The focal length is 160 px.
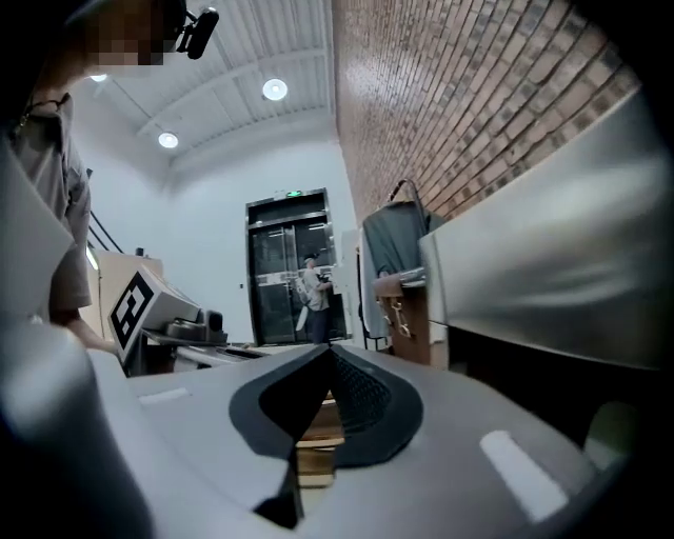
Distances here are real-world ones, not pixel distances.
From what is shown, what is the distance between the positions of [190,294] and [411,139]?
476.8 centimetres

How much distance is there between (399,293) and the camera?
21.4 centimetres

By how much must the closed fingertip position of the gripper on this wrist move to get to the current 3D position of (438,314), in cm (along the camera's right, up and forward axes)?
(9.6, 1.2, 1.2)

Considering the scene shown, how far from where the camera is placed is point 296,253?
335.9 centimetres

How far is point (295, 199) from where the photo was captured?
11.156 ft

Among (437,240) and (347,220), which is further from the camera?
(347,220)

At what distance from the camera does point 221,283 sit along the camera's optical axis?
3092mm

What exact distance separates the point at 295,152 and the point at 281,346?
4.588m

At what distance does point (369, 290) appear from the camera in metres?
0.627

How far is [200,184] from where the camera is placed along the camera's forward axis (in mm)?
3330

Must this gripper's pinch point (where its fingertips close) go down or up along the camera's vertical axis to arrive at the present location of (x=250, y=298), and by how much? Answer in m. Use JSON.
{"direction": "down", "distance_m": 0.620}

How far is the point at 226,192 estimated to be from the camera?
3.320 metres

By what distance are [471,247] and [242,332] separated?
384.5 cm

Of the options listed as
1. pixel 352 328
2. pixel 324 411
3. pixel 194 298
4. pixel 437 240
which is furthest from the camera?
pixel 194 298

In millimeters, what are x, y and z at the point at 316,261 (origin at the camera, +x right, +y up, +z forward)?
(-382, 99, 3338)

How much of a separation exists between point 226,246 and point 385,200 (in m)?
3.404

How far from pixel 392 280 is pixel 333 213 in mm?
3276

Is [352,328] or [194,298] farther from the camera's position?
[194,298]

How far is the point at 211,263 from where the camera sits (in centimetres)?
312.5

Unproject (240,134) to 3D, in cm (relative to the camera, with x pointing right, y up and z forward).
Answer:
(-278.9, 393.4, 350.0)

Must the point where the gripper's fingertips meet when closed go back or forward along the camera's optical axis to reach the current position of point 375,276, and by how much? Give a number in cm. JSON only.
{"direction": "forward", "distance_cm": 49.3}

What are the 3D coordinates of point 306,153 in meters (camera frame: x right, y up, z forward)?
(-0.688, 2.838, 3.468)

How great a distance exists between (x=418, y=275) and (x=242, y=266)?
142.67 inches

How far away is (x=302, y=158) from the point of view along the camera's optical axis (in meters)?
3.447

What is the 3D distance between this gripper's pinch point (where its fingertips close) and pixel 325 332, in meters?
3.136

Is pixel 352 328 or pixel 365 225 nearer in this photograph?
pixel 365 225

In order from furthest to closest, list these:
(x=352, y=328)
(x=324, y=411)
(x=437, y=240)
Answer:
(x=352, y=328), (x=324, y=411), (x=437, y=240)
